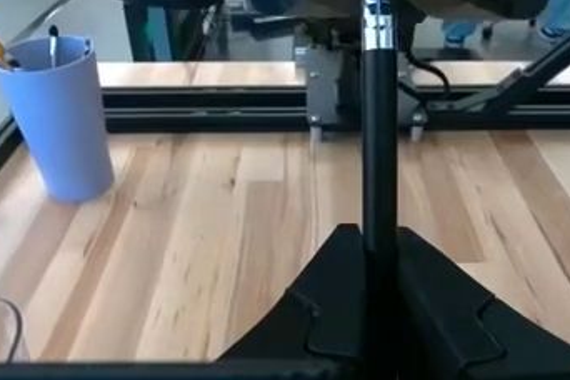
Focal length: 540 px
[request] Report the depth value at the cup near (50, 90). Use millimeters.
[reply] 415 millimeters
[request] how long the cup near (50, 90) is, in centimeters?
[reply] 14.4 centimeters
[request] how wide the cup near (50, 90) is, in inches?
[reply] 2.6 inches
